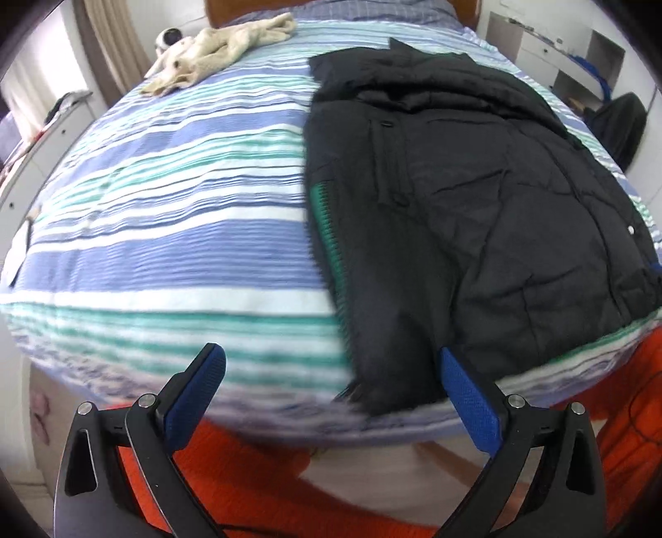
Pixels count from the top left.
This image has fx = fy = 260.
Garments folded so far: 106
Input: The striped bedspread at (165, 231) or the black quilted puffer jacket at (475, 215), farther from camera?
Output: the striped bedspread
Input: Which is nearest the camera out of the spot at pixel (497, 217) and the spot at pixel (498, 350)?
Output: the spot at pixel (498, 350)
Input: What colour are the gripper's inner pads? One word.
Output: Blue
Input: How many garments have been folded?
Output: 106 garments
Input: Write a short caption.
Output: A gripper reaches toward a puffy garment laid out on a bed.
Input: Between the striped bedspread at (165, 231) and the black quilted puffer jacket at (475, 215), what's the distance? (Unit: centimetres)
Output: approx. 23.8 centimetres
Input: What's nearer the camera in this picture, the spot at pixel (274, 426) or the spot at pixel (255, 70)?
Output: the spot at pixel (274, 426)
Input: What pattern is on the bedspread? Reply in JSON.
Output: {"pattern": "stripes"}
